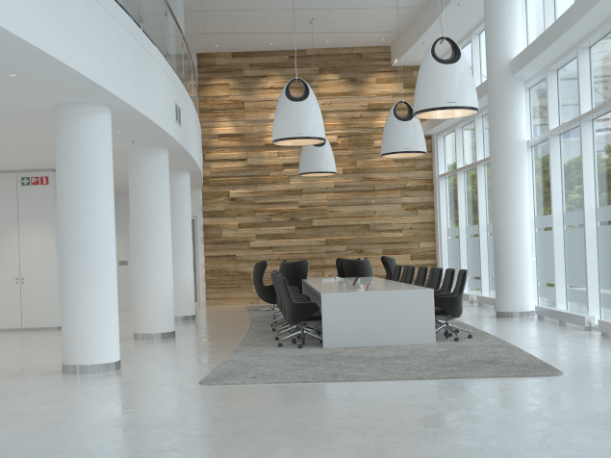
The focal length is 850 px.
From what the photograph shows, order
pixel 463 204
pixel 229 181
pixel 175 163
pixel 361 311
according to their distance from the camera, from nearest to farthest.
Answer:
pixel 361 311 → pixel 175 163 → pixel 463 204 → pixel 229 181

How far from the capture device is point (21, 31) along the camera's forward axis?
6.92 metres

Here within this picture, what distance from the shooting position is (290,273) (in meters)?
18.3

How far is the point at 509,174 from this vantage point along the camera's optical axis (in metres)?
15.2

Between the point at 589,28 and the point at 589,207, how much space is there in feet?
8.63

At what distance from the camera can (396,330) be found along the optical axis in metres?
11.3

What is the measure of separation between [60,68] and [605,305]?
28.0ft

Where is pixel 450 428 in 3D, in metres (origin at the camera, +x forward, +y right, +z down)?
(6.00, 1.02, 1.41)

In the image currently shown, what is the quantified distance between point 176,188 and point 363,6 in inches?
231

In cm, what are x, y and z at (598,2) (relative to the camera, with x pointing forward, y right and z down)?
(1085, 369, -285)

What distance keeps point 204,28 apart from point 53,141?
8.32 meters

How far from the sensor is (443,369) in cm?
884

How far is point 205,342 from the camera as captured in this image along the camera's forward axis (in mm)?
12838

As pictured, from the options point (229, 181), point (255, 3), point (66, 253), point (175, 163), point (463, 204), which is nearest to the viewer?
point (66, 253)

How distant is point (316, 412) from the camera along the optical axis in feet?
22.3

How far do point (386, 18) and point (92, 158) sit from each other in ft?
39.1

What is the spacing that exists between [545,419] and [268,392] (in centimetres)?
269

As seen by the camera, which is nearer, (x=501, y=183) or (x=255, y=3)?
(x=501, y=183)

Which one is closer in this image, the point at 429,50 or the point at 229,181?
the point at 429,50

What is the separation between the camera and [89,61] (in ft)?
28.0

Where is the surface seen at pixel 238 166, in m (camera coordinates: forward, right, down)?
(22.60, -1.78, -1.64)

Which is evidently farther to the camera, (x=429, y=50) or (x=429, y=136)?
(x=429, y=136)

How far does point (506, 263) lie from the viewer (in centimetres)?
1520
